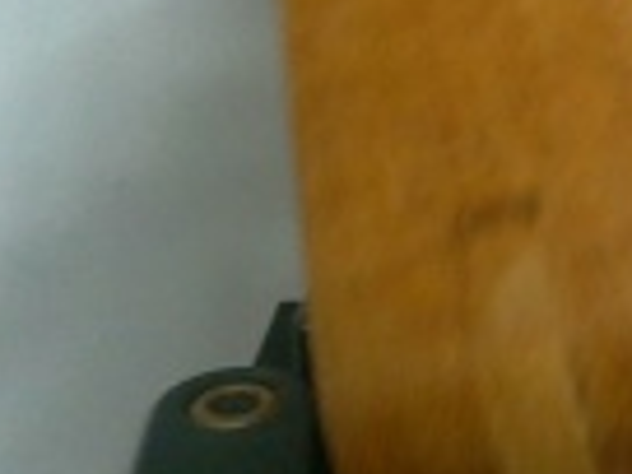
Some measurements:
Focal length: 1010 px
[request] Find the distance between the point at <44, 364> and the camera. Answer in centimeters. Roughly is fine. Leave out the unit.
[reply] 15
[request] camera to the point at <415, 206> distance pls
Answer in centimeters. Roughly is fine. Leave out the unit.
[reply] 7
[request] Estimate depth: the point at <67, 25>. Answer in centimeters. Roughly is fine. Leave out the unit.
[reply] 19
[request] Could you estimate how far the point at <378, 374> is from the camera (centimeters)? Roughly is fine. Leave out the unit.
[reply] 7
[request] how about the point at <555, 90>, is it farther than 9.2 cm from the camera
True or false?
[reply] False.
[request] The point at <67, 169> and the point at <494, 132>: which is further from the camera?
[reply] point at <67, 169>
